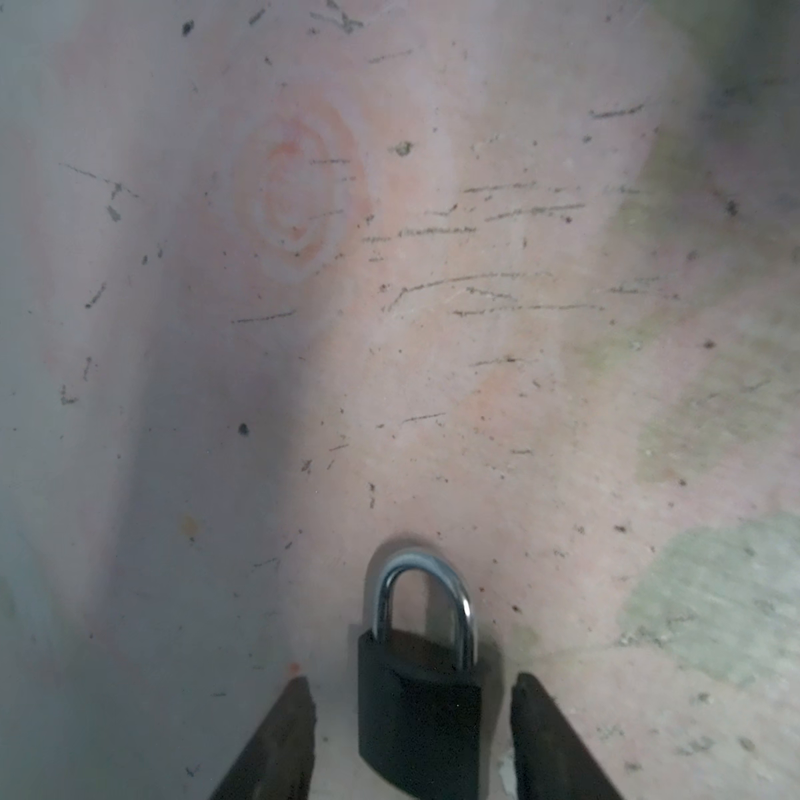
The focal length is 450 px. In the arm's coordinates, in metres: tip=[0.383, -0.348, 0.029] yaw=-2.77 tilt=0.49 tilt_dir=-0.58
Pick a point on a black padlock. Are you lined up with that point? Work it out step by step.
Black padlock: at (419, 699)
Spot straight below the gripper: (411, 686)
Gap right in the picture ≈ 0.001 m
Gap up in the picture ≈ -0.003 m
Picture right, in the arm's axes = (cos(yaw), sin(yaw)) = (cos(-2.77), sin(-2.77)) = (-0.932, -0.363)
Picture up, in the arm's axes = (-sin(yaw), cos(yaw)) = (0.363, -0.932)
Move = gap right × picture right + gap up × picture up = 0.001 × (-0.932, -0.363) + (-0.003) × (0.363, -0.932) = (-0.002, 0.002) m
New position = tip + move = (0.383, -0.348) + (-0.002, 0.002) = (0.381, -0.346) m
Length of the move = √((-0.002)² + 0.002²) = 0.003 m
Lined up (within 0.02 m)? 0.003 < 0.02, so yes
